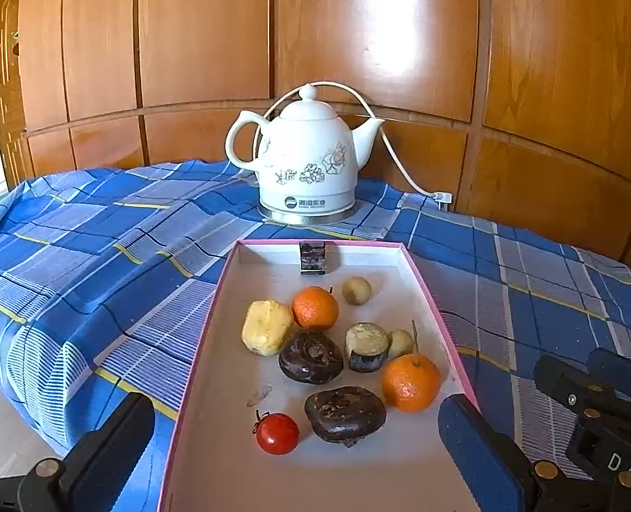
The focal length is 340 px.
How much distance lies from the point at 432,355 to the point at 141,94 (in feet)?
2.845

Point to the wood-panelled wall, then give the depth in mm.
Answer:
(497, 182), 553 mm

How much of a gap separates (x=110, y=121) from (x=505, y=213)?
39.43 inches

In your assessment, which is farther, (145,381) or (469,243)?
(469,243)

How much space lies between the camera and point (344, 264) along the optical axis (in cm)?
38.7

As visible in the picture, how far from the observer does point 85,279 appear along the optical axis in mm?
328

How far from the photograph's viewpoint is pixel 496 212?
576 millimetres

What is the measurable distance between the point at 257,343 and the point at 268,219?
0.277 metres

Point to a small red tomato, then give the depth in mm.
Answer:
[277, 432], 177 mm

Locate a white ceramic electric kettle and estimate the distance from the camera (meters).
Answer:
(305, 157), 0.447 meters

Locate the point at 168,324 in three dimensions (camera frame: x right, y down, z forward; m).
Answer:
(-0.136, 0.061, 0.291)

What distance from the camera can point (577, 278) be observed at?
414 millimetres

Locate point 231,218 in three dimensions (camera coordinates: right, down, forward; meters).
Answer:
(-0.122, -0.056, 0.491)

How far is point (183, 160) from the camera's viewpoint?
779mm

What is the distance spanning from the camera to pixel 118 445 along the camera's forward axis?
7.2cm

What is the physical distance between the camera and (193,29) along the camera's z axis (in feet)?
1.965

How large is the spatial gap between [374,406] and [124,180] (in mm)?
748

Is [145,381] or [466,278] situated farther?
[466,278]

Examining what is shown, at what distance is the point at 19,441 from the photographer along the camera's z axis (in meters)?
0.665

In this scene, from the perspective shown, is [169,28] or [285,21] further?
[169,28]
